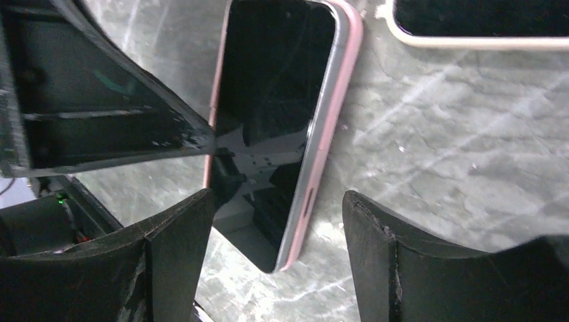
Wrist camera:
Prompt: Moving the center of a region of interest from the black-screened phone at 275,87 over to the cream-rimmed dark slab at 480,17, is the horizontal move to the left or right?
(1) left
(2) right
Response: 2

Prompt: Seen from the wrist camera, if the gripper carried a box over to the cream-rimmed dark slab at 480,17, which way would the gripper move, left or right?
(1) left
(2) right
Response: 2

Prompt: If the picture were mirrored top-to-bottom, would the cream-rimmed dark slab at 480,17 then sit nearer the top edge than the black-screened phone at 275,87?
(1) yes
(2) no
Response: 2

